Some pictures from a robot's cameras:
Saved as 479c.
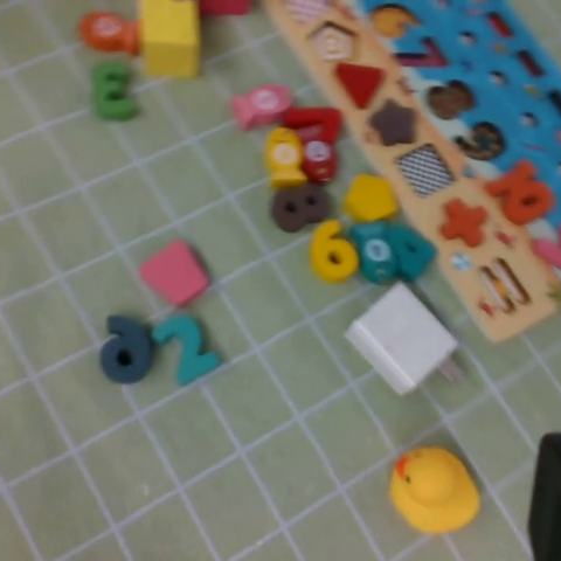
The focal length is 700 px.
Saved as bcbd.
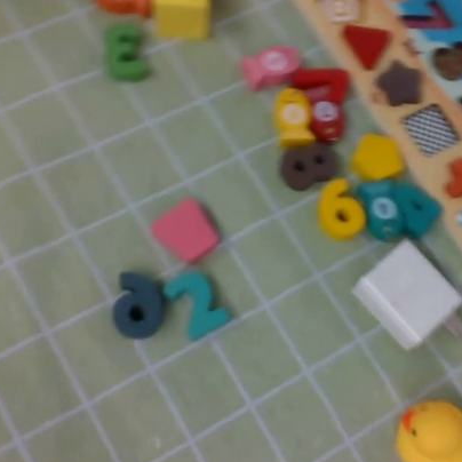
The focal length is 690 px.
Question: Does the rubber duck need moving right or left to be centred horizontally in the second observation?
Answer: Left.

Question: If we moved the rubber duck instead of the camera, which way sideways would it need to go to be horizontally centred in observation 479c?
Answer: Left.

